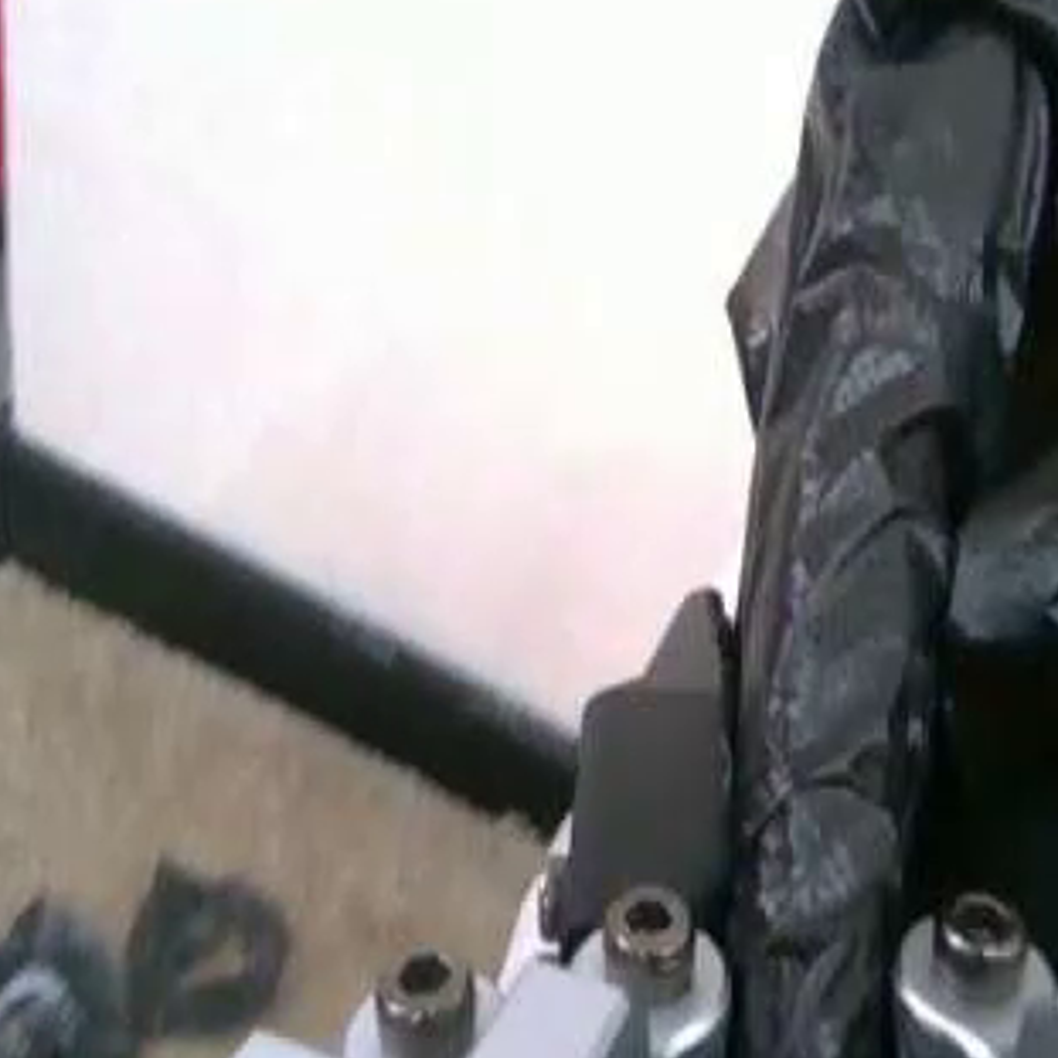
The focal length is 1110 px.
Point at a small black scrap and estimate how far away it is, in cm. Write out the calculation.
Location: (199, 927)
Opposite edges: (131, 941), (276, 979)
Size in pixels = √((276 - 131)² + (979 - 941)²) = 150 px
True size ≈ 5.8 cm
Depth = focal length × true size / size in pixels = 1110 × 5.8 / 150 = 42.9 cm
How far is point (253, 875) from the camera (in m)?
0.475
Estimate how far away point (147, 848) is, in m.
0.466
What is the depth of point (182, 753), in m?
0.499
